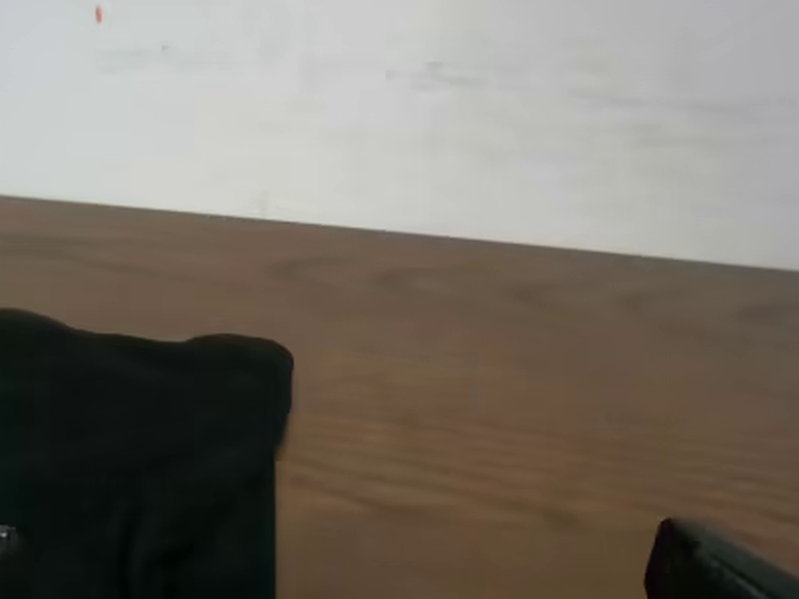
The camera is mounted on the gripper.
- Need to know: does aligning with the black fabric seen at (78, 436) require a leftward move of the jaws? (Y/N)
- Y
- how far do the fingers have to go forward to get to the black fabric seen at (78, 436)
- Counting only the direction the gripper points, the black fabric seen at (78, 436) is ahead of the jaw tips by 17.3 cm.
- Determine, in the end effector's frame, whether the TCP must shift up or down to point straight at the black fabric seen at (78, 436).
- For pointing at the black fabric seen at (78, 436), the required vertical shift in the end effector's frame is down.
